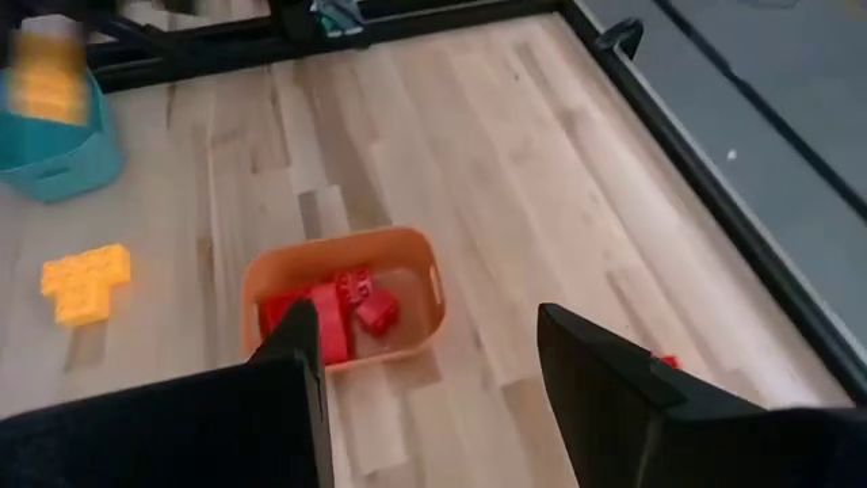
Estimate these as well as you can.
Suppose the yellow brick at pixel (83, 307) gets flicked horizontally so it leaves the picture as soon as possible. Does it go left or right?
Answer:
left
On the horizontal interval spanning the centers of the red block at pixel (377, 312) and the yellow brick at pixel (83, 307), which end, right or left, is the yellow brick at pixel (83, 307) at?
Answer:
left
